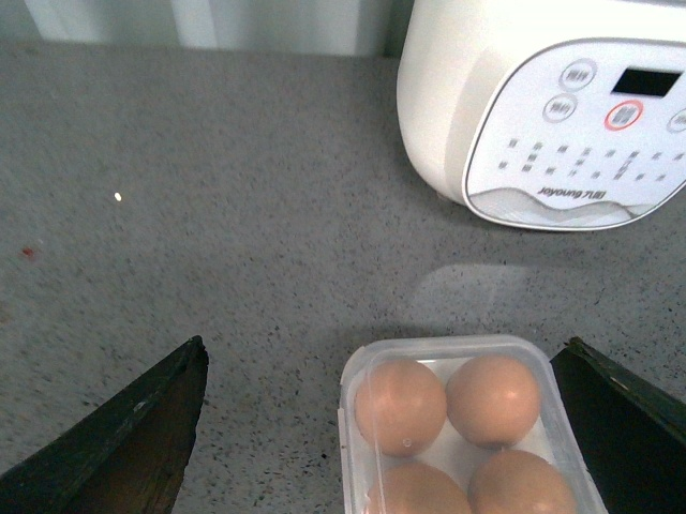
Now find how far the spot at pixel x=340, y=31 is from the egg at pixel x=400, y=405. I need it in centimetres.
Answer: 41.8 cm
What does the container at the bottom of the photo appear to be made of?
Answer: Clear plastic
What's the camera's distance to the egg at pixel x=400, y=405 in centimetres?
Answer: 17.7 cm
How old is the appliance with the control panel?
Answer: The age of the appliance cannot be determined from the photo.
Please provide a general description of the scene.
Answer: A transparent container holding brown eggs rests on a speckled dark grey surface, with a dark gripper jaw visible on either side of the view. A white appliance with a control panel, a small dark display and the name Joyoung stands at the upper right.
